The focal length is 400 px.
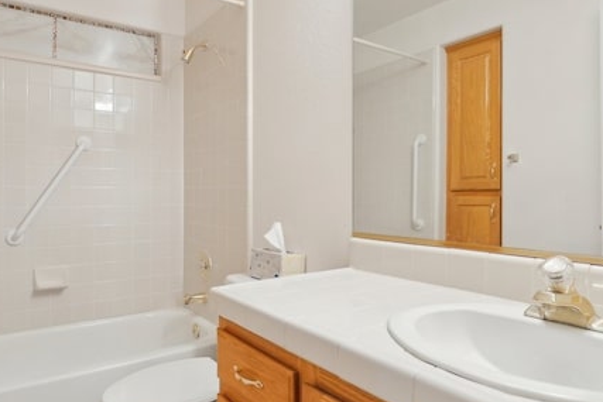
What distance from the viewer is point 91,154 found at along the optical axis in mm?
2154

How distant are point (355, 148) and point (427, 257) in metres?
0.44

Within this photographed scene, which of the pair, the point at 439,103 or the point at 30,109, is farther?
the point at 30,109

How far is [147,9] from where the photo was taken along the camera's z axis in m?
2.32

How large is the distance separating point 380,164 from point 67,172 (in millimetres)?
1707

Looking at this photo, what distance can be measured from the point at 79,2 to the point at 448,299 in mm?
2344

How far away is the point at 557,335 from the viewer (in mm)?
735

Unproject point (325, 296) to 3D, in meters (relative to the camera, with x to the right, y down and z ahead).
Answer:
(0.05, 0.22, 0.94)

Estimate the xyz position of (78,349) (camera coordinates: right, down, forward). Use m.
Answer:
(-1.17, 0.78, 2.03)

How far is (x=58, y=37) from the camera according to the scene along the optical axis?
207 centimetres

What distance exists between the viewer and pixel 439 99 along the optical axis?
1103 mm

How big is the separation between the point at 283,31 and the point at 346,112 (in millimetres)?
533

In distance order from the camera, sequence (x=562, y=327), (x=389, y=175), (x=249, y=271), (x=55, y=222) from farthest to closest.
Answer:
(x=55, y=222), (x=249, y=271), (x=389, y=175), (x=562, y=327)

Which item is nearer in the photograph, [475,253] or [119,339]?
[475,253]

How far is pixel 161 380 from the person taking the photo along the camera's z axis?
1.43 metres

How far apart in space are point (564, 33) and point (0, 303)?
2.45 metres

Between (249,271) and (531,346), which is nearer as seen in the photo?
(531,346)

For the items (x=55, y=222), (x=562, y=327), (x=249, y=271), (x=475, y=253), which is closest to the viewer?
(x=562, y=327)

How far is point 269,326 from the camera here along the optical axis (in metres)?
0.79

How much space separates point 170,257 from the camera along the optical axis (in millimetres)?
2451

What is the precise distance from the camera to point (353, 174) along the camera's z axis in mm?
1346

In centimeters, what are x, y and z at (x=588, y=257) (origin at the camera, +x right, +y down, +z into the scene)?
(57, 11, 84)

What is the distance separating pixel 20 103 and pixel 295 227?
158 centimetres
